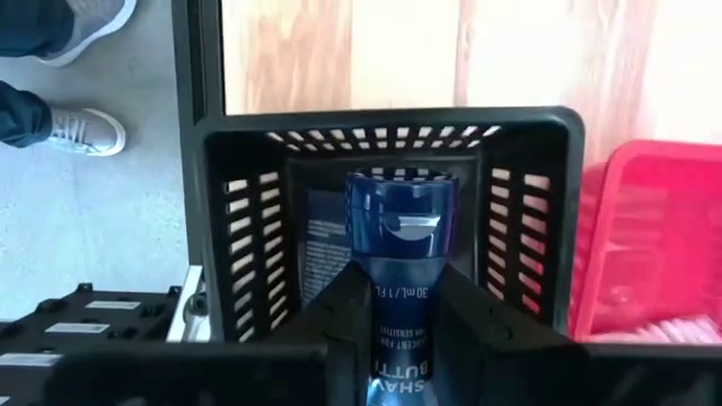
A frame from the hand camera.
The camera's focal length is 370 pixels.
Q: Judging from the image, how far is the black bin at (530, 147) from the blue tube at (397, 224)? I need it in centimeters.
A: Approximately 6.4 centimetres
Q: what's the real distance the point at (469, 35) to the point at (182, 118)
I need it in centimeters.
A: Approximately 12.7 centimetres
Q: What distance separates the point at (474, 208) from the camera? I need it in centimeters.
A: Approximately 15.6 centimetres
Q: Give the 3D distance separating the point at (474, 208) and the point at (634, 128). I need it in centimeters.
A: Approximately 7.7 centimetres
